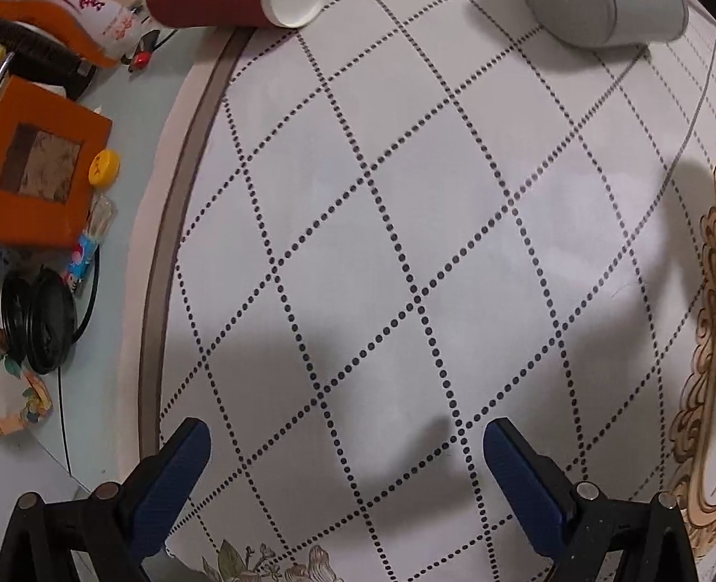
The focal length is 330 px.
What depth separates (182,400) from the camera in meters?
0.163

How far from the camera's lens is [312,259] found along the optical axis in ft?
0.498

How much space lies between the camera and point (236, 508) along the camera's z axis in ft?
0.504

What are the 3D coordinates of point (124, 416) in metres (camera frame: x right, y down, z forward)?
(-0.159, 0.081, 0.173)

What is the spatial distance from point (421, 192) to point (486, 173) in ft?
0.107

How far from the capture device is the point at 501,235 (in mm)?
137

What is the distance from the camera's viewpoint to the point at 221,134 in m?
0.167

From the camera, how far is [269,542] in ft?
0.488

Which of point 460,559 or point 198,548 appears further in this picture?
point 198,548

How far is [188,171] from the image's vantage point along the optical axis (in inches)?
6.68

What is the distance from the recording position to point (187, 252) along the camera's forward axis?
0.547ft

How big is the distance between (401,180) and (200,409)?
15.8 centimetres

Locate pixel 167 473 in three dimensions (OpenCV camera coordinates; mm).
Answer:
(-53, 49, 70)

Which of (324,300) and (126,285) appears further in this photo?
(126,285)

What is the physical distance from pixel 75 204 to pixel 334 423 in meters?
0.246

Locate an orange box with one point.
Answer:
(29,171)

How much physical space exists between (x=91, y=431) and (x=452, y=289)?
0.287 meters
